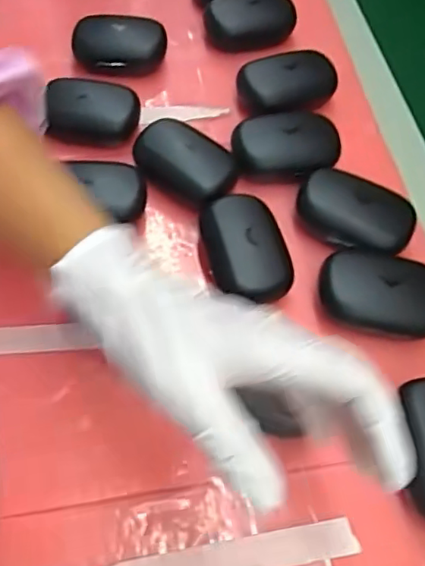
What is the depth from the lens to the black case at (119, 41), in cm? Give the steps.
Edges: (71, 43), (167, 46)
Physical size parallel to the image plane: about 9.1 cm
Size in the image = sqrt((167 - 71)^2 + (46 - 43)^2) = 96 px
Focal length: about 560 px
Distance from the camera = focal length * physical size / size in the image = 560 * 9.1 / 96 = 53.1 cm
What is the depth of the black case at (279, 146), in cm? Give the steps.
Edges: (232, 152), (340, 139)
Physical size parallel to the image plane: about 9.0 cm
Size in the image = sqrt((340 - 232)^2 + (152 - 139)^2) = 109 px
Distance from the camera = focal length * physical size / size in the image = 560 * 9.0 / 109 = 46.2 cm
